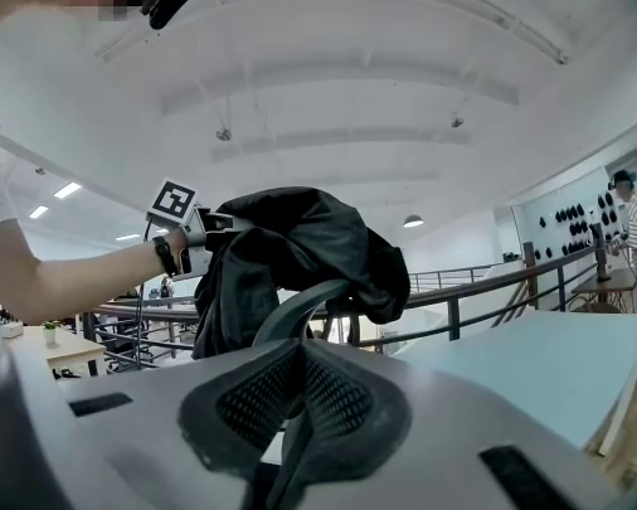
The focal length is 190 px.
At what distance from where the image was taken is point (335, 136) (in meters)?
3.189

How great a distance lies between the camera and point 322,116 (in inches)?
105.49

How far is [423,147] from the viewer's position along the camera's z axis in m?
3.520

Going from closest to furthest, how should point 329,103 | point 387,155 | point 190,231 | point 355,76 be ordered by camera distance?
point 190,231
point 355,76
point 329,103
point 387,155

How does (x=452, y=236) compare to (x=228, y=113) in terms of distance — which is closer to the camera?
(x=228, y=113)

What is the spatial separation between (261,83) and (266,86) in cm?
7.5

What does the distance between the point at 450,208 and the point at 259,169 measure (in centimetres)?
501.7

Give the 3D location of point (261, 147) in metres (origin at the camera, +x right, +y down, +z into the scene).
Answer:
(-1.064, -2.013, 3.158)

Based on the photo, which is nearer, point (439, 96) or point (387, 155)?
point (439, 96)

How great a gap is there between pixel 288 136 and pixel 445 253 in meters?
5.226

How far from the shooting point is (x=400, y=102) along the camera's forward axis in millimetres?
2413

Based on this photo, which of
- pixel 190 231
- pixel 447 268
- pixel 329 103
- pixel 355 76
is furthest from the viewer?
pixel 447 268

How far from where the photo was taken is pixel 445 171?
440.6cm

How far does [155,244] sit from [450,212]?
5969 millimetres

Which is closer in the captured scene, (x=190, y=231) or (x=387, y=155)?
(x=190, y=231)

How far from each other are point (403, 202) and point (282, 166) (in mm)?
4093

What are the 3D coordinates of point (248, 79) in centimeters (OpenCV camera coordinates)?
(-82.8, -213.9, 169.7)

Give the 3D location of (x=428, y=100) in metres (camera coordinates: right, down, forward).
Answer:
(1.841, -2.460, 2.312)

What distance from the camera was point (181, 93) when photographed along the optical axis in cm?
164.3

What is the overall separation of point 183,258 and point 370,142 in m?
3.993

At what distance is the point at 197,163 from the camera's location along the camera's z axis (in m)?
3.143

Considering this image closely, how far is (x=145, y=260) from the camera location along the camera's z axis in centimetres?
23.4

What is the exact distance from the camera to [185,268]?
0.266 metres
